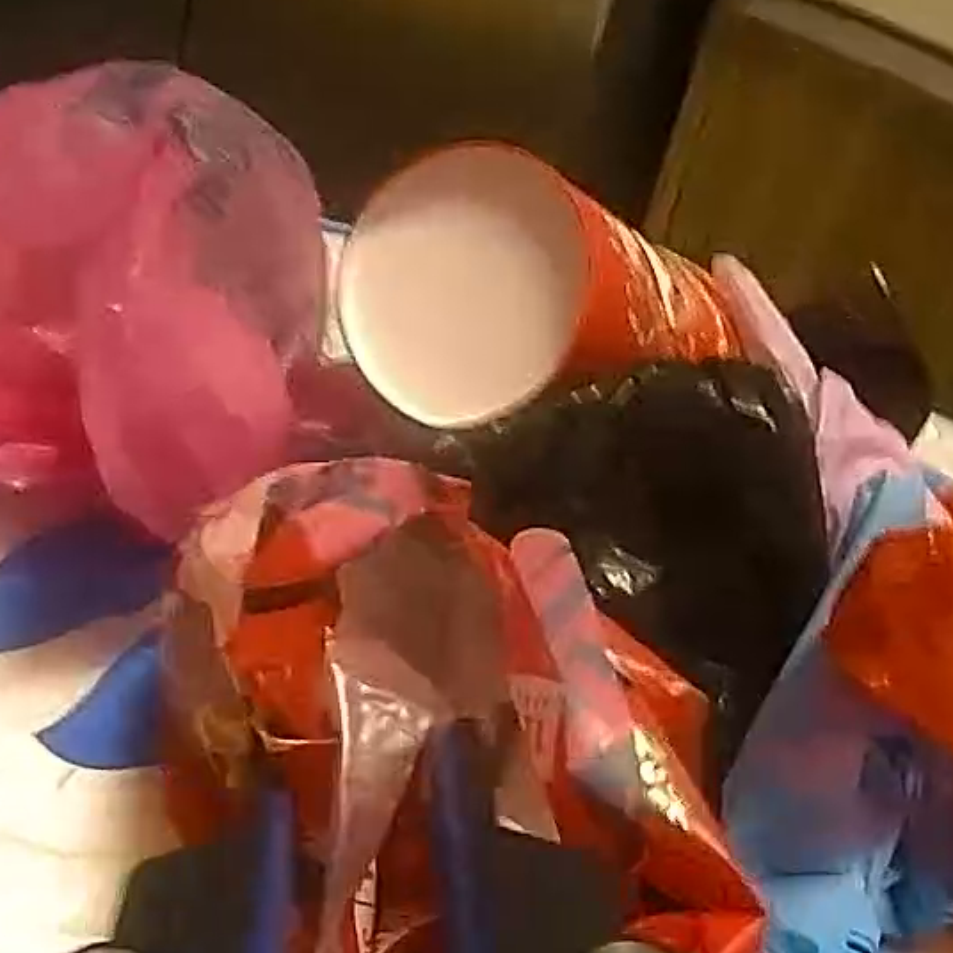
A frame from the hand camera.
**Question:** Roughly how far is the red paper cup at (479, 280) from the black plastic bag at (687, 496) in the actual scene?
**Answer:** about 2.3in

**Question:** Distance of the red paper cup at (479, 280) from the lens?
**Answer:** about 7.7in

